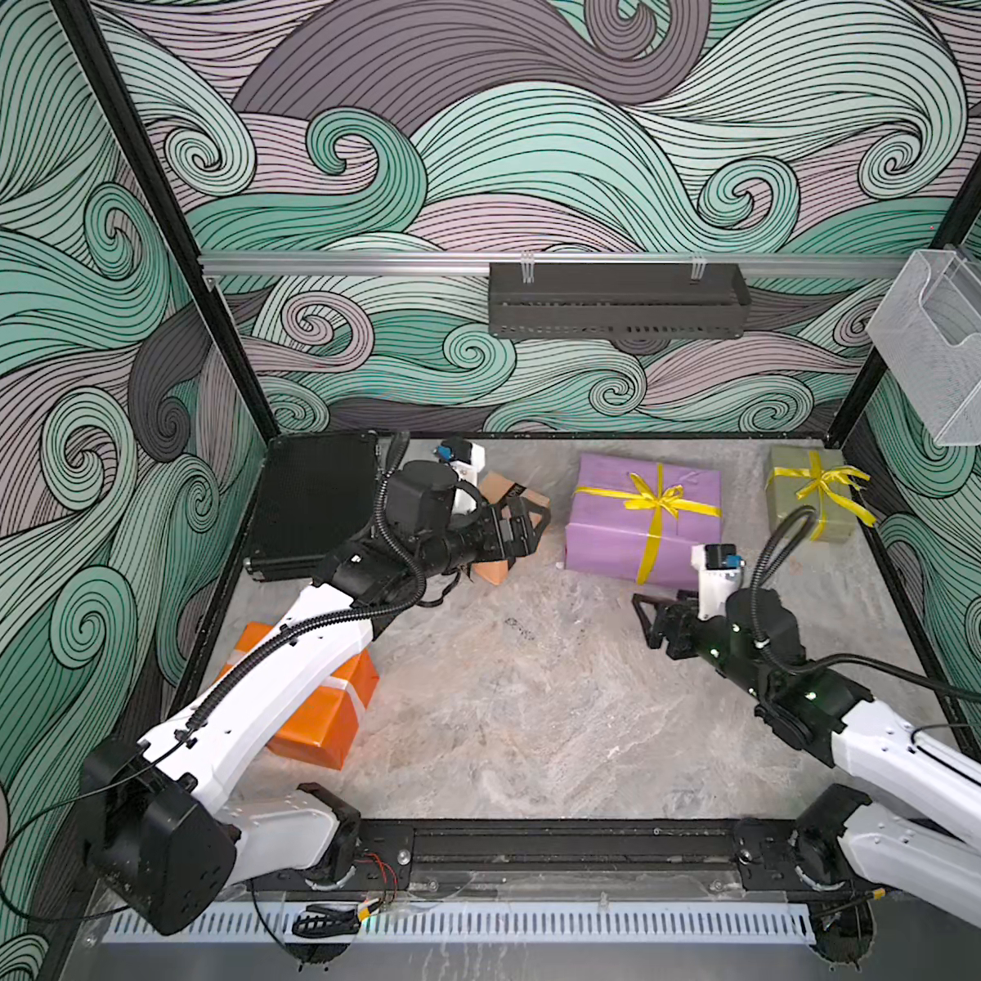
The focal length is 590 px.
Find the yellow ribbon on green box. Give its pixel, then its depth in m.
(826, 483), 1.062 m
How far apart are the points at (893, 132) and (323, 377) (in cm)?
102.0
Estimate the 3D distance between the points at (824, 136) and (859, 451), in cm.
60.7
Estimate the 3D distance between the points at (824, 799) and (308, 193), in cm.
106.7
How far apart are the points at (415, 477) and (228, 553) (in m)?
0.704
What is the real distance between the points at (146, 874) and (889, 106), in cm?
115.5
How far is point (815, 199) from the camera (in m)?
0.917
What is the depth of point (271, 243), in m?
0.963
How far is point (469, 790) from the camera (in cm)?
80.5
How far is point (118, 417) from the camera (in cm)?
82.2
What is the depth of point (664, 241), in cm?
96.6
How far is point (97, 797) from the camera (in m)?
0.395
